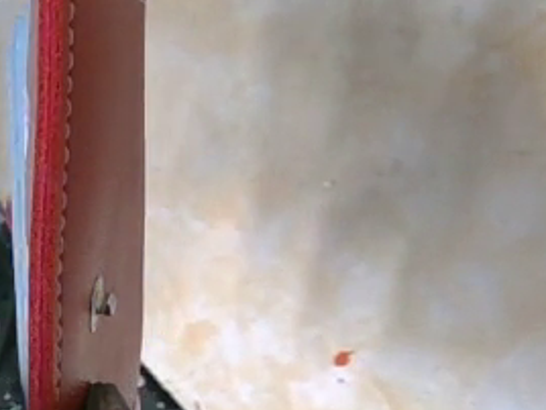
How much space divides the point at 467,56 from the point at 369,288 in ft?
0.252

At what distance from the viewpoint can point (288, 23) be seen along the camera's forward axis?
330 millimetres

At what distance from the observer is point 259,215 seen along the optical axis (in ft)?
1.099

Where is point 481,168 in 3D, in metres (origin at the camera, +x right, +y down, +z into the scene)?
(0.057, -0.010, 0.272)

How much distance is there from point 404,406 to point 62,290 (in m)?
0.195

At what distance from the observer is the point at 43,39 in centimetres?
10.6

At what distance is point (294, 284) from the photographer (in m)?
0.321

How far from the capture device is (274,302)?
0.327m

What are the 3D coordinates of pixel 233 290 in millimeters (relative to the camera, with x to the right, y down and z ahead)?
(-16, 33, 344)

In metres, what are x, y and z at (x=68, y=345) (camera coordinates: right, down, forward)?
(-0.027, 0.019, 0.115)

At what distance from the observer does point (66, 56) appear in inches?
4.22

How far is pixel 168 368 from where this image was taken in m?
0.368

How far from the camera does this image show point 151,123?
387 mm

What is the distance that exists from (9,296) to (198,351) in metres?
0.153

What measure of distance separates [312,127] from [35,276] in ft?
0.714

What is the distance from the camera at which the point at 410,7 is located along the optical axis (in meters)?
0.292

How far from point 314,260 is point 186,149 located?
0.272ft
